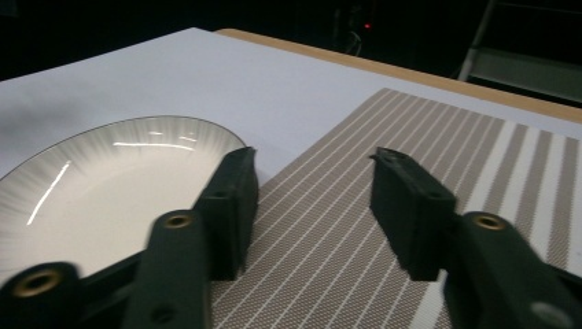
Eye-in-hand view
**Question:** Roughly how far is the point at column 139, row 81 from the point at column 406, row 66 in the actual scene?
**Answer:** 1.526 meters

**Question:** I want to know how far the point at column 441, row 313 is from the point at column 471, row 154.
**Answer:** 0.177 meters

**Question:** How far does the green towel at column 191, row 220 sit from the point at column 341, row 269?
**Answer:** This image doesn't seem to have a green towel in it.

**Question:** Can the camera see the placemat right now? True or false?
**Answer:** true

